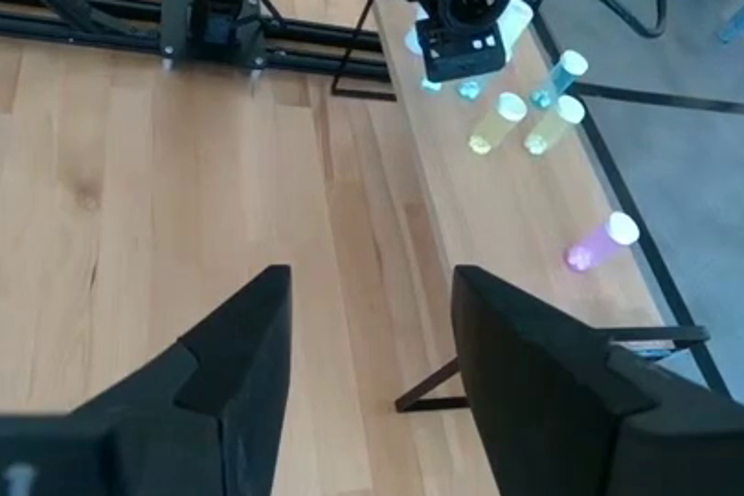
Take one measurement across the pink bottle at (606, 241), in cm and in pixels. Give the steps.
Actual size ≈ 6.5 cm
Opposite edges: (573, 269), (631, 221)
Apparent size = √((631 - 573)² + (269 - 221)²) = 75 px
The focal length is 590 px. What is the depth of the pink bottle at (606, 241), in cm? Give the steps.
Distance = focal length × actual size / apparent size = 590 × 6.5 / 75 = 51.1 cm
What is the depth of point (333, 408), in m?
0.54
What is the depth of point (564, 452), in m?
0.07
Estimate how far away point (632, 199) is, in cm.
221.4
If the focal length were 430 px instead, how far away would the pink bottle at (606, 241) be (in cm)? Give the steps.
Distance = focal length × actual size / apparent size = 430 × 6.5 / 75 = 37.3 cm
